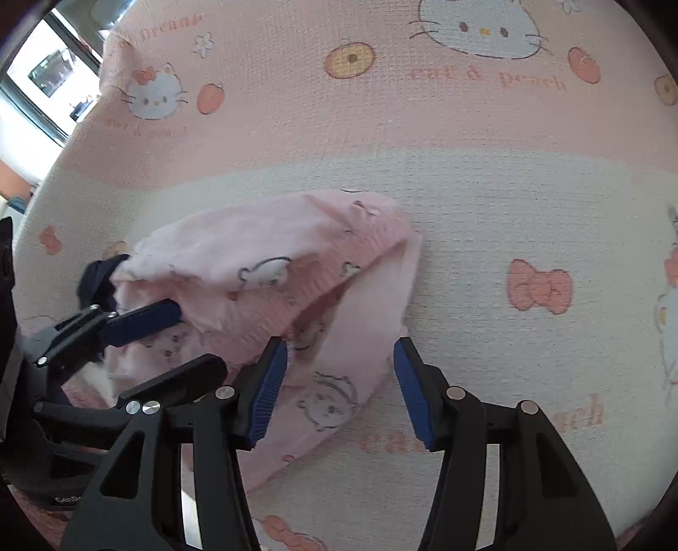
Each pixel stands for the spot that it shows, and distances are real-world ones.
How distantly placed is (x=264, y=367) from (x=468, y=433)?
0.241ft

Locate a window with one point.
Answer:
[47,81]

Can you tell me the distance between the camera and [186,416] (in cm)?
6.5

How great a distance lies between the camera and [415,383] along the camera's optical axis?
0.09m

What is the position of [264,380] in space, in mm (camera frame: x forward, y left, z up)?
(85, 26, -35)

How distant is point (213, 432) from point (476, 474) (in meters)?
0.07

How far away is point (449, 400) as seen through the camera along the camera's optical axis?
0.07 metres

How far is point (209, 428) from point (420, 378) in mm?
72

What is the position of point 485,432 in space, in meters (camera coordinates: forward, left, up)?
(0.056, -0.042, -0.043)

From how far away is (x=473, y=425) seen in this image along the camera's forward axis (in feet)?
0.20

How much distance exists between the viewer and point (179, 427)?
6.1 cm

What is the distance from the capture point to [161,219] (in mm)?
308

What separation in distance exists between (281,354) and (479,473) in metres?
0.09

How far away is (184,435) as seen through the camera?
0.199ft

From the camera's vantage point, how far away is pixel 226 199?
0.831 ft
